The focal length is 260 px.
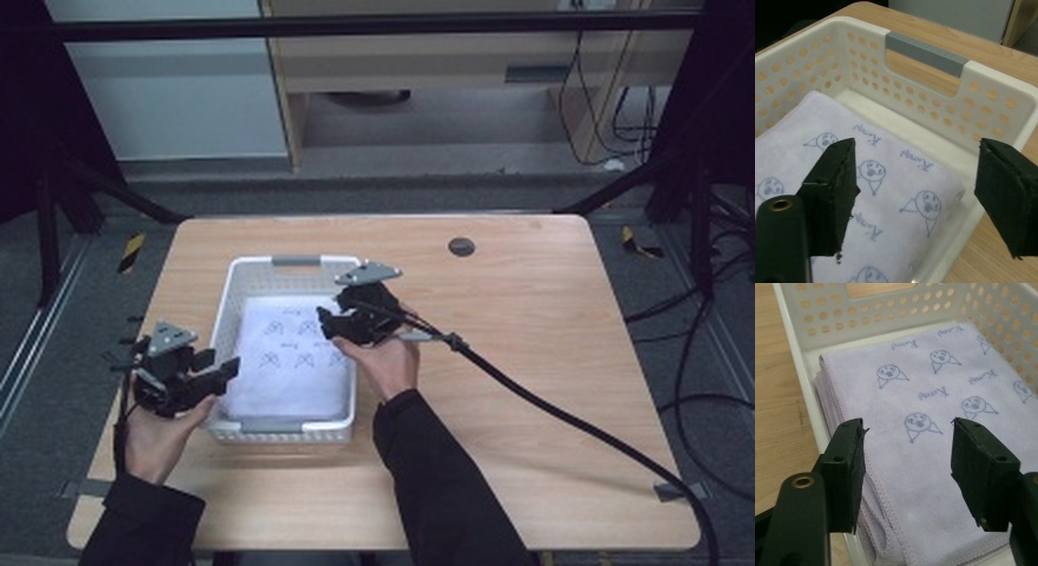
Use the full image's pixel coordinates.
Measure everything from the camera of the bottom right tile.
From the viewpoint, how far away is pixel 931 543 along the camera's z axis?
0.159 meters

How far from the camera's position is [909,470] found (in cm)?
18.3

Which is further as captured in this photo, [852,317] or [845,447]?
[852,317]

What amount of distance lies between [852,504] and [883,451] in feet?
0.362

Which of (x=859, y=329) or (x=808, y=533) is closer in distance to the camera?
(x=808, y=533)

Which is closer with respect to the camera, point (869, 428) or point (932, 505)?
point (932, 505)

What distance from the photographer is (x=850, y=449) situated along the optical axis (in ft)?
0.267

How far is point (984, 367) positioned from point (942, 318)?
0.114 m

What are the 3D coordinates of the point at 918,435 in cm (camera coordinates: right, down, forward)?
(1.7, 0.9, 19.8)

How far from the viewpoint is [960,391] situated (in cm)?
22.6

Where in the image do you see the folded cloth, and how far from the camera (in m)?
(938, 419), 0.209 m

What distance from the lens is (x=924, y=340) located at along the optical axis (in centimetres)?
25.2

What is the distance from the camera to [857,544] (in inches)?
3.80

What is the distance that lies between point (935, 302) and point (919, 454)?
199 millimetres

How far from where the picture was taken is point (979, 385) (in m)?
0.231

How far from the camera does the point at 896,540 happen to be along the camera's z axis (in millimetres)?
153

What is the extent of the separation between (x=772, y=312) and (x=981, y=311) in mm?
253

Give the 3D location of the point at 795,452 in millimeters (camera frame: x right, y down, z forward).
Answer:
(-86, 24, 213)
